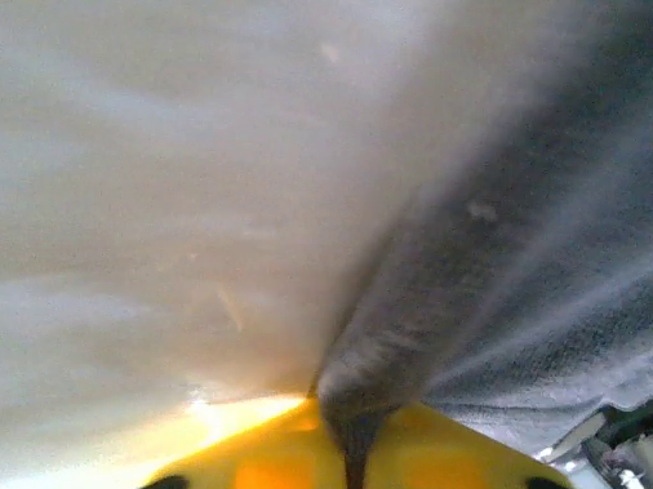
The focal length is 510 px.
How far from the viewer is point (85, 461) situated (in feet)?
0.255

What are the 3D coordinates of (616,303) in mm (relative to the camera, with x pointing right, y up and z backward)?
(62, -13, -105)

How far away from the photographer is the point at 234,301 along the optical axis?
0.062 metres

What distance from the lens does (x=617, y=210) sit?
0.083 metres

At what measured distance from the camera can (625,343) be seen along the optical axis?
0.113 meters

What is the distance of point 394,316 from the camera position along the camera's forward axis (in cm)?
7.8

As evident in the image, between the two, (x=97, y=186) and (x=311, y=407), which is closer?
(x=97, y=186)

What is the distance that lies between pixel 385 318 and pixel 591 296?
1.88 inches

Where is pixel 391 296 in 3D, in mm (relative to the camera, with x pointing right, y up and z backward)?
(10, -8, -75)

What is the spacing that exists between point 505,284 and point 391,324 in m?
0.020

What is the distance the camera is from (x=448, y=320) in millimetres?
80

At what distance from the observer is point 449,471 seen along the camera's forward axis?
0.237 ft

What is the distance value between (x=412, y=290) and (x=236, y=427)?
0.040 metres

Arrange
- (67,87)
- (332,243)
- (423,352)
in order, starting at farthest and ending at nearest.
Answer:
(423,352) → (332,243) → (67,87)

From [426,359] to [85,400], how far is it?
0.050 meters

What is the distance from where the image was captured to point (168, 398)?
7.3 cm

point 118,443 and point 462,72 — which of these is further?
point 118,443

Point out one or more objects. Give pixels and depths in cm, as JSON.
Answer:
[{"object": "charcoal-grey t-shirt", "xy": [594, 258], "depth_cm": 8.8}, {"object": "table", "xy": [141, 181], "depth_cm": 4.5}]
